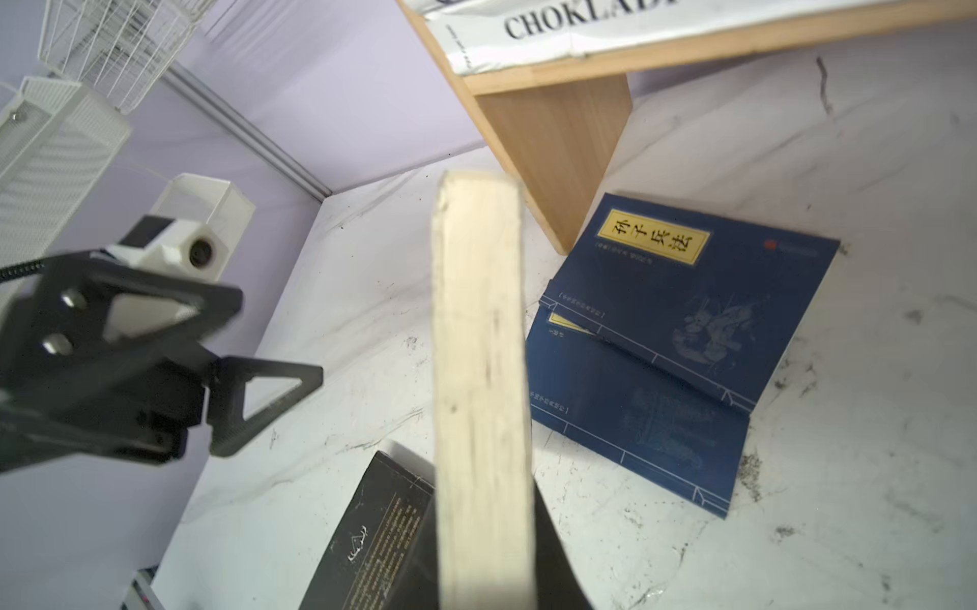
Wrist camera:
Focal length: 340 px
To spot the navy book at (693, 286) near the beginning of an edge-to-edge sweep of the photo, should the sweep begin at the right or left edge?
Right.
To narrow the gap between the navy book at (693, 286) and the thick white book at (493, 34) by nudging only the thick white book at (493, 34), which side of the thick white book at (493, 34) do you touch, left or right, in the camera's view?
Left.
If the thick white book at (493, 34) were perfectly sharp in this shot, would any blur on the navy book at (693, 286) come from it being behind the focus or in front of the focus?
Behind the focus.
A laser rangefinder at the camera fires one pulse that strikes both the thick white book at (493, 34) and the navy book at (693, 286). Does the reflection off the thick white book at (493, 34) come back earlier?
Yes.
